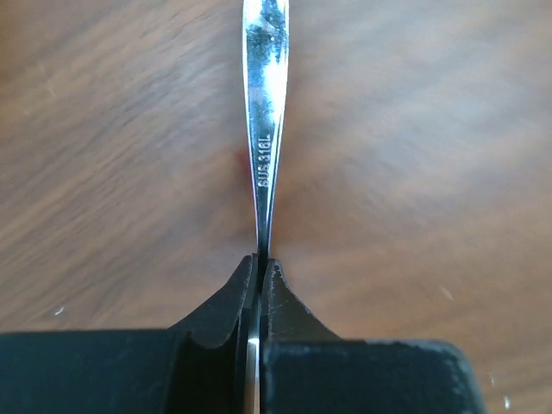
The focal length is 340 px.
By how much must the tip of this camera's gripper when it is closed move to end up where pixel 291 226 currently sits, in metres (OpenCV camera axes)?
(0.013, -0.016, 0.020)

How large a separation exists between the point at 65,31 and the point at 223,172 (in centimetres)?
8.5

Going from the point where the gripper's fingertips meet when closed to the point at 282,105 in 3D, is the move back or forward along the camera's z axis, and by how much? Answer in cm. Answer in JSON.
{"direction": "back", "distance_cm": 2.7}

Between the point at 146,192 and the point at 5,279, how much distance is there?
0.322 feet

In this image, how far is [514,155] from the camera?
0.507ft

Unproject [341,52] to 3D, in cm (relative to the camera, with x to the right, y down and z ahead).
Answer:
(2.4, -6.5, 13.8)

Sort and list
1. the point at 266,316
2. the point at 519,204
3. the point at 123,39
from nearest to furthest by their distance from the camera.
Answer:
the point at 266,316 → the point at 123,39 → the point at 519,204

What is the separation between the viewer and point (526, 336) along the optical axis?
0.196 meters

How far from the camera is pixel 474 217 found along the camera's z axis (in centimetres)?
16.6

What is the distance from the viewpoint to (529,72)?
0.461 feet

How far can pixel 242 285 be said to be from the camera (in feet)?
0.349

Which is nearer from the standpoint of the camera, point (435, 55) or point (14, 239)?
point (435, 55)

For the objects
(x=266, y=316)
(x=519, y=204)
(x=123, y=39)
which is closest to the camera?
(x=266, y=316)

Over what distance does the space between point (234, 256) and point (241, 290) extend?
0.242 feet

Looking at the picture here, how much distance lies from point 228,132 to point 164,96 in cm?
3.1

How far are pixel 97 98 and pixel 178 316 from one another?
0.393 feet

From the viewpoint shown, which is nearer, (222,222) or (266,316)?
(266,316)

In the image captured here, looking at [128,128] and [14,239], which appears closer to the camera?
[128,128]

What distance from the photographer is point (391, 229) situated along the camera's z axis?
16.9 centimetres

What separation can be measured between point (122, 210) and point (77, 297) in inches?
2.47

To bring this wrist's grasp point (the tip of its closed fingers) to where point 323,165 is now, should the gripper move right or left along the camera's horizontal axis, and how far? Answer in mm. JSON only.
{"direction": "right", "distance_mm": 28}

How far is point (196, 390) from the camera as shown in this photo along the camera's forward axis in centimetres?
4.5

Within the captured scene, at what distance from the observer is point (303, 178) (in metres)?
0.159

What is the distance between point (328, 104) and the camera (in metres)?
0.146

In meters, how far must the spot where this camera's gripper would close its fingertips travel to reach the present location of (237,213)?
0.031

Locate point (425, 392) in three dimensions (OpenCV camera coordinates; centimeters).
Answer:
(1.3, 1.6, 3.0)

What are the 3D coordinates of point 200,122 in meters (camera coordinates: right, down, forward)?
(-0.036, -0.039, 0.148)
